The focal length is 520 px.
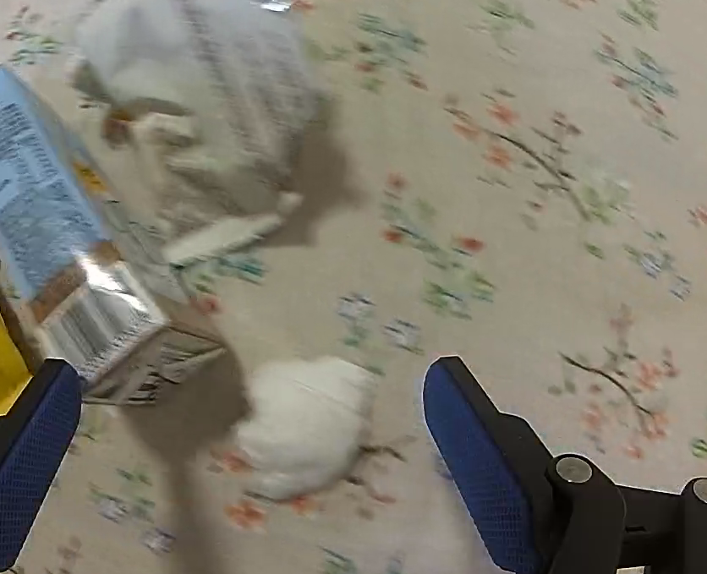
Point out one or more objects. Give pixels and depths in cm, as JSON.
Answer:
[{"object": "white crumpled tissue", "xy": [305, 423], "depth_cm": 14.1}]

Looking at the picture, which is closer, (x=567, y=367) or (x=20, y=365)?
(x=20, y=365)

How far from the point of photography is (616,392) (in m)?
0.17

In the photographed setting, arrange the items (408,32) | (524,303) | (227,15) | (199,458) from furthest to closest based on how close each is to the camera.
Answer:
(408,32) → (524,303) → (199,458) → (227,15)

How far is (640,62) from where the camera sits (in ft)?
0.69

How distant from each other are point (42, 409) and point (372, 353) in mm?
104

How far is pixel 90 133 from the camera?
18.6 centimetres

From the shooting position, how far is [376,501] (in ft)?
0.51

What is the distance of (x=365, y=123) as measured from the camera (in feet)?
0.62

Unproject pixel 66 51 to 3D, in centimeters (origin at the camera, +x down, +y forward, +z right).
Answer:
(-10.8, 19.4, -12.9)

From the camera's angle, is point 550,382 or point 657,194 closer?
point 550,382

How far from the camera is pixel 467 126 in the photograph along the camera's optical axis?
192mm

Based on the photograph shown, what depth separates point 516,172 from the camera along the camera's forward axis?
0.19 m

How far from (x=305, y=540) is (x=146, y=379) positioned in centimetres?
7.1

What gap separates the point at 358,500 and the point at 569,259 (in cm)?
11.2

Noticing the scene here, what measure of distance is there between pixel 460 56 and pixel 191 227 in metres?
0.13

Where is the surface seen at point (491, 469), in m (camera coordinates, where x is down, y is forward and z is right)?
(0.033, 0.087, 0.025)

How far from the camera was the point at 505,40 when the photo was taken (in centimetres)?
20.5
